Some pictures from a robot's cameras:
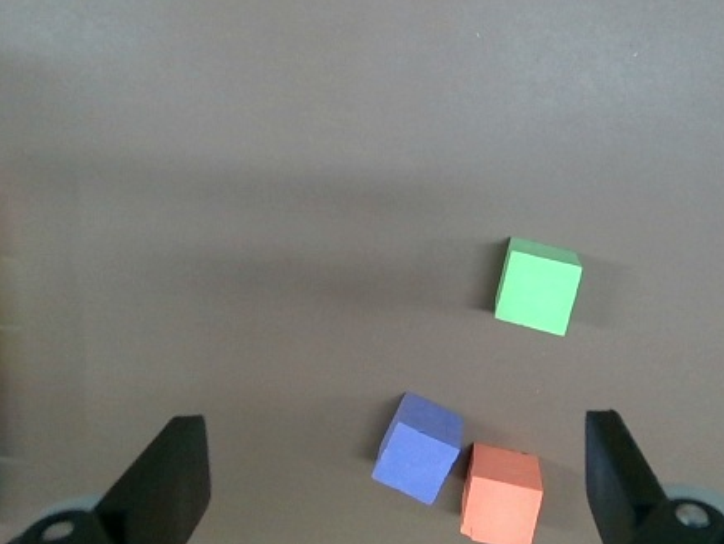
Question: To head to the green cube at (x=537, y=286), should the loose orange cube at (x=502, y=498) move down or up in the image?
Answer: Up.

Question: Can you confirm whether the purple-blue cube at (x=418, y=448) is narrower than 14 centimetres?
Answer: Yes.

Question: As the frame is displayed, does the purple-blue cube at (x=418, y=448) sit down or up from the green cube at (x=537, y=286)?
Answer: Down.

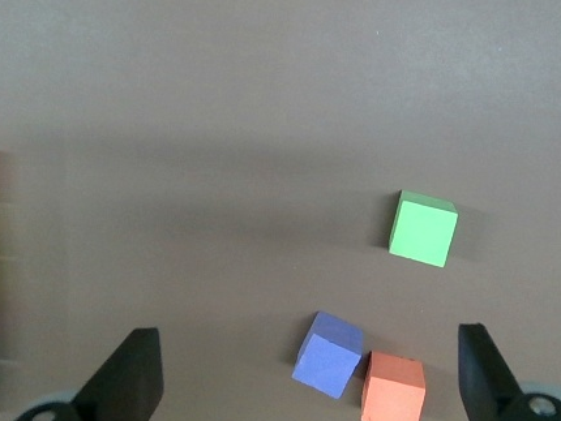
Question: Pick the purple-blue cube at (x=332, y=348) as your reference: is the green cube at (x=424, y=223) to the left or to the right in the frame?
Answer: Right.

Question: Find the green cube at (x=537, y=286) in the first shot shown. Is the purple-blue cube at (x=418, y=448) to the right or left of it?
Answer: Left.

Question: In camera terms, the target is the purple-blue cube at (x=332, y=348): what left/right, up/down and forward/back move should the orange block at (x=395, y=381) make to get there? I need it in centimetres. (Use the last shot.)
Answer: Left 7.1 centimetres, up 4.0 centimetres, back 0.9 centimetres.

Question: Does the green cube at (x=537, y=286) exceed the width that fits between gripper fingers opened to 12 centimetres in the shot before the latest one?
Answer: No.

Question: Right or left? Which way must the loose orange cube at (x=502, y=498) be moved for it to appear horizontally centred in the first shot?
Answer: Left.

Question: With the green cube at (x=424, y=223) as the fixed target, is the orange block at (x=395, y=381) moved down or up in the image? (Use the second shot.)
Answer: Up.

